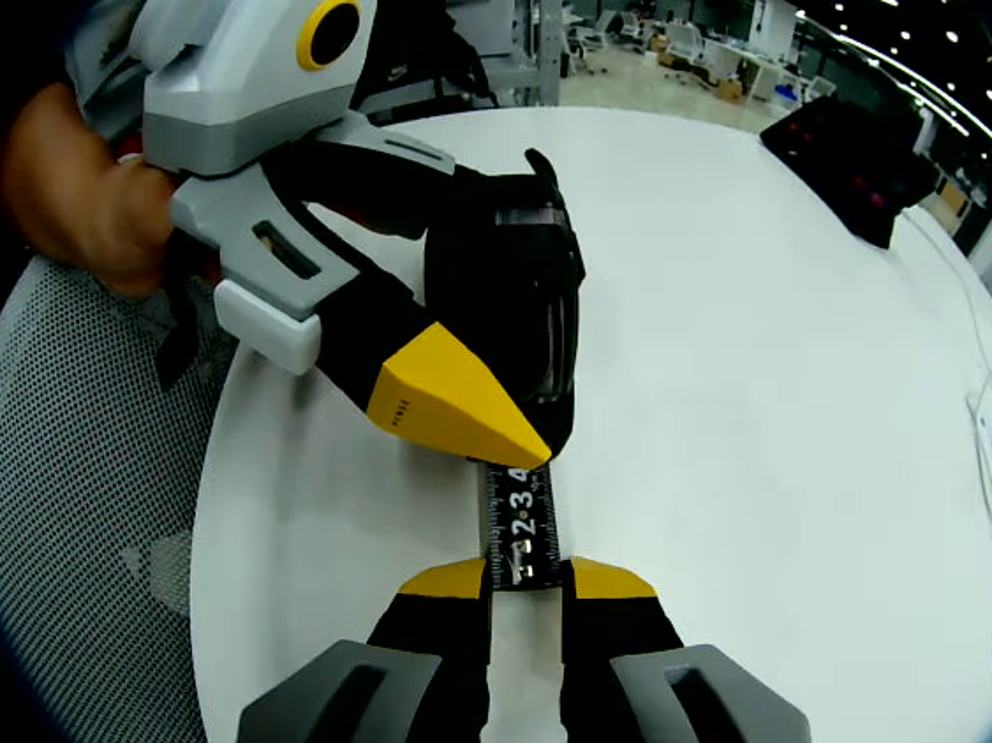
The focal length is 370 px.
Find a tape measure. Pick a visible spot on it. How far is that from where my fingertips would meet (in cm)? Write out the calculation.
Where the fingertips would meet: at (539, 543), depth ≈ 12.5 cm
Tape measure: at (520, 537), depth ≈ 11.1 cm
Forward = object depth − fingertip depth = 11.1 − 12.5 = -1.4 cm
Right of the fingertips ≈ -0.7 cm
Down from the fingertips ≈ -0.9 cm
Straight-line distance = √(forward² + right² + down²) = √((-1.4)² + (-0.7)² + (-0.9)²) = 1.8 cm
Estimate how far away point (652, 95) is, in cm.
229.3
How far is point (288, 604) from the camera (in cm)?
11.1
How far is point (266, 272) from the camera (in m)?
0.08
